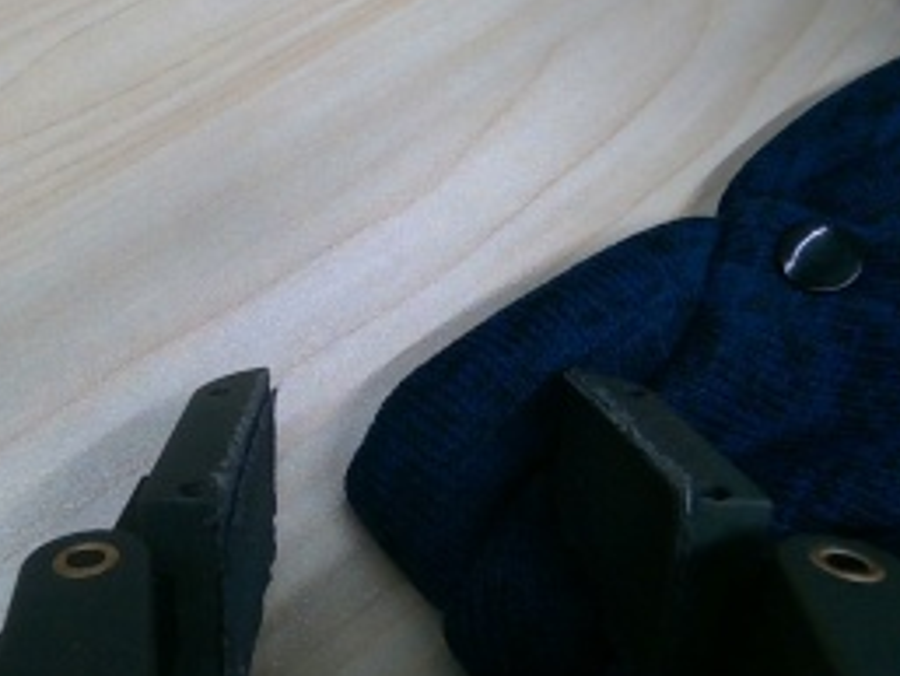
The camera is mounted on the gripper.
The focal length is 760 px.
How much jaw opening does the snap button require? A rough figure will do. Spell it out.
one centimetre
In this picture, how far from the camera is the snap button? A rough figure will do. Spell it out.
ten centimetres
